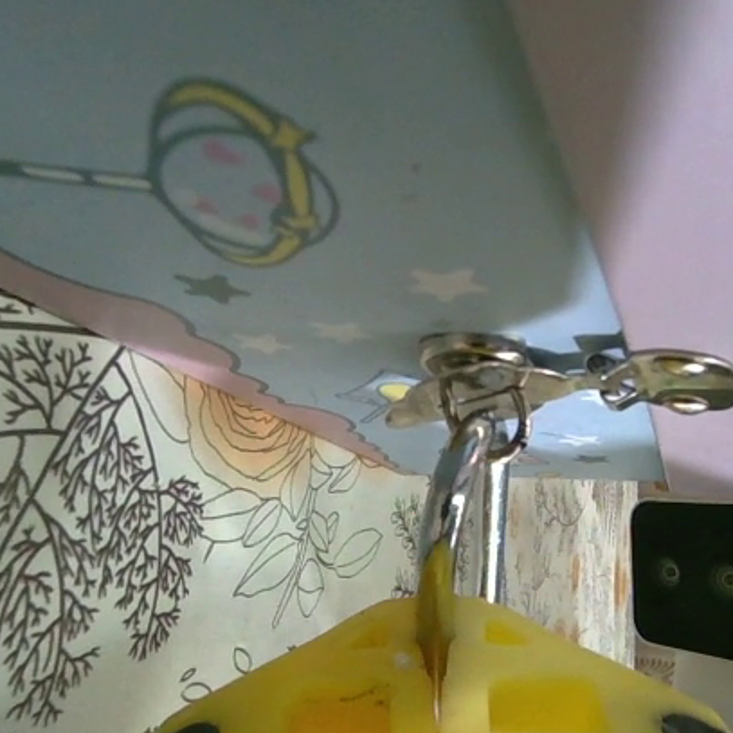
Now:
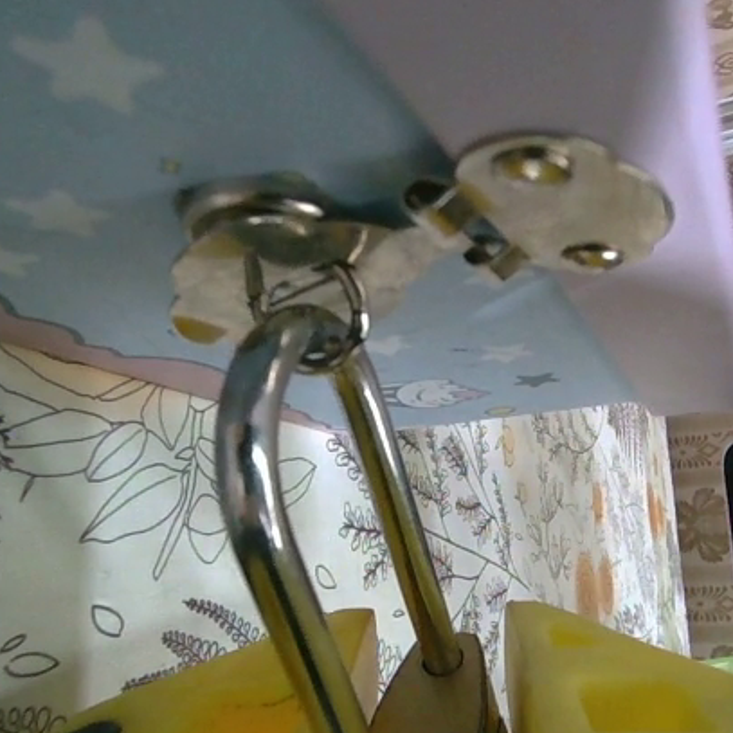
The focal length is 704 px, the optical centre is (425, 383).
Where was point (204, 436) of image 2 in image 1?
[317, 509]
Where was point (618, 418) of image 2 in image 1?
[600, 493]
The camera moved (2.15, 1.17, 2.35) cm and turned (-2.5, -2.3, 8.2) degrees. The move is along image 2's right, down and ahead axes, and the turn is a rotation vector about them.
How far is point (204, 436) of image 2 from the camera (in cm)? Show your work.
Match in image 1: (317, 509)
Lens distortion: small
With the camera's turn undone = (317, 509) rotated by (2.5, 2.3, -8.2) degrees = (363, 489)
Disparity in x = 363 - 204 = 159 px
Pixels from centre = 363 - 425 = -62 px
Depth = (focal length * move right - pixels from centre * move ahead) / disparity = (704 * 2.15 - (-62) * 2.35) / 159 = (1513.6 - (-145.7)) / 159 = 1659.3 / 159 = 10.4 cm
